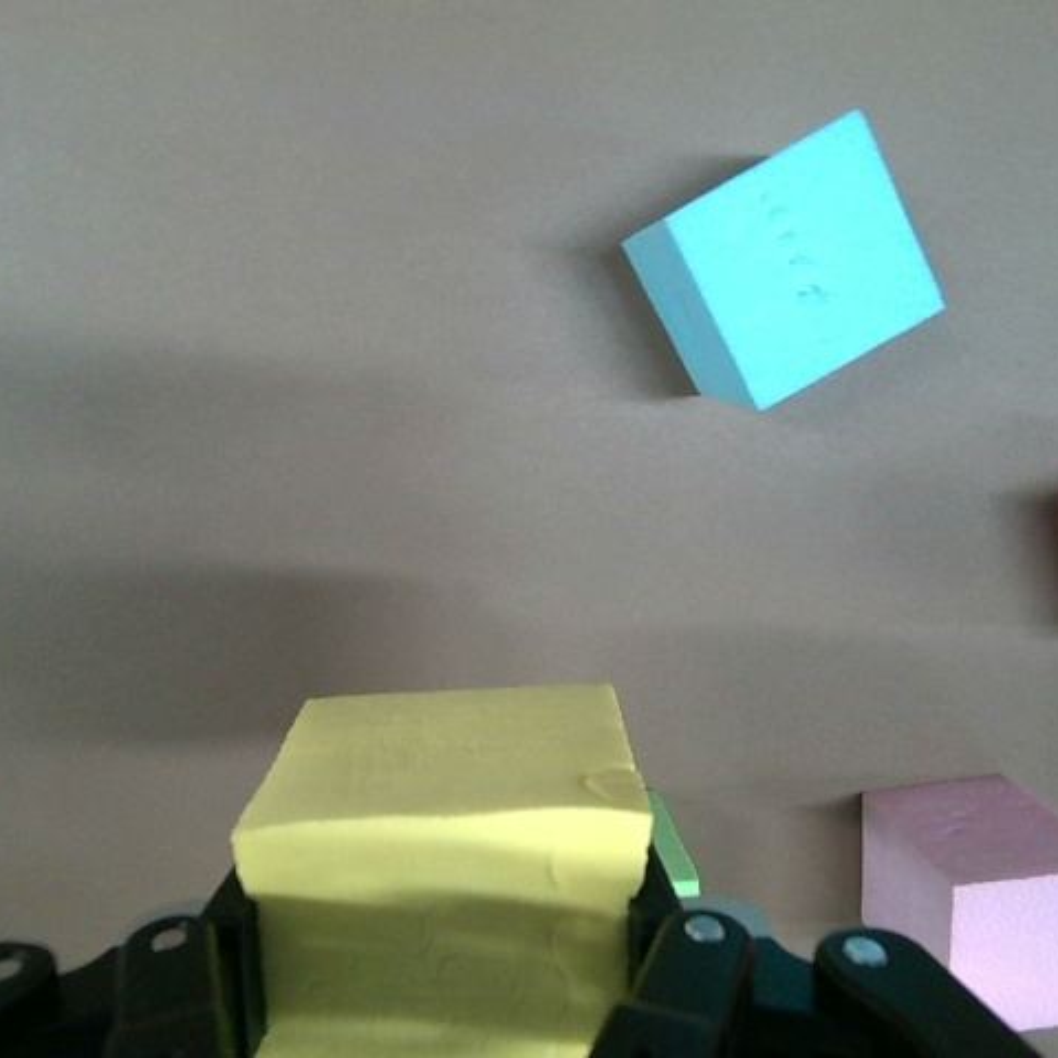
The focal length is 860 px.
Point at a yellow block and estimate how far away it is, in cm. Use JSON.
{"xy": [441, 849], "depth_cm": 12.2}
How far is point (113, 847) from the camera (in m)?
0.316
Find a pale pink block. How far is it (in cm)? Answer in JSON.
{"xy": [975, 871], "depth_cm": 28.2}
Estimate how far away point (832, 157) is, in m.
0.225
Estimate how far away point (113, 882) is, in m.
0.319
